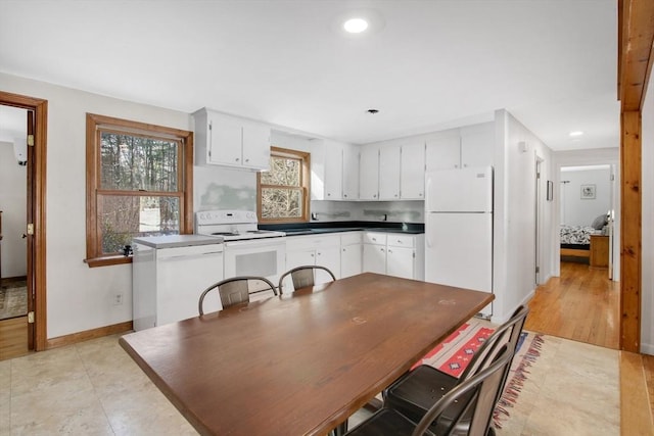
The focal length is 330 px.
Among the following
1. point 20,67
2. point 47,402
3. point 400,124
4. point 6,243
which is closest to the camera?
point 47,402

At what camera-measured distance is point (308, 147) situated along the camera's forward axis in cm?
490

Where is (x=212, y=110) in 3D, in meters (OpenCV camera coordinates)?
(-1.21, -1.13, 3.49)

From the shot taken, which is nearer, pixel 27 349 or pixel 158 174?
pixel 27 349

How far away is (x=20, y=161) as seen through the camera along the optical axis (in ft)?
16.1

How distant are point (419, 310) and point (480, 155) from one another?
3000mm

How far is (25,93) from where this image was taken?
271 cm

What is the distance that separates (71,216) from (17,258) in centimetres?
339

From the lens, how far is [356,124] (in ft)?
13.3

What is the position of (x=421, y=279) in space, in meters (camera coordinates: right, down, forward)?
(1.22, 0.79, 4.27)

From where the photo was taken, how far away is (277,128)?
421 cm

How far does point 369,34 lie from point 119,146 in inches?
106

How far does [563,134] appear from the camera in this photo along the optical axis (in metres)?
4.53

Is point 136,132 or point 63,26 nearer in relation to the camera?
point 63,26

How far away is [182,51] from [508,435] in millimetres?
3052

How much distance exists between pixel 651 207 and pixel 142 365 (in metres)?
3.75

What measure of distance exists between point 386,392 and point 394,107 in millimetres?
2773

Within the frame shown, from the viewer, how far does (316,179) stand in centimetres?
488

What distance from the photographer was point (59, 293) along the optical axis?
2910mm

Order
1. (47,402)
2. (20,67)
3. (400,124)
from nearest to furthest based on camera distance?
(47,402) → (20,67) → (400,124)

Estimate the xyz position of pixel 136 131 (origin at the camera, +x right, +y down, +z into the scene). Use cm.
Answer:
(-193, -88, 334)

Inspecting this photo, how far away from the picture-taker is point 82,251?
3029 mm

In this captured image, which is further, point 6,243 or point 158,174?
point 6,243
